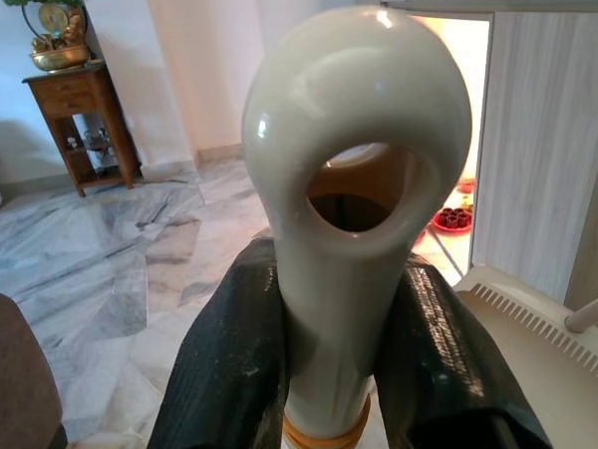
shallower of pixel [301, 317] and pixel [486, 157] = Pixel [301, 317]
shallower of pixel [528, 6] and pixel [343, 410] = Pixel [343, 410]
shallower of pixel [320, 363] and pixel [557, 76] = Pixel [320, 363]
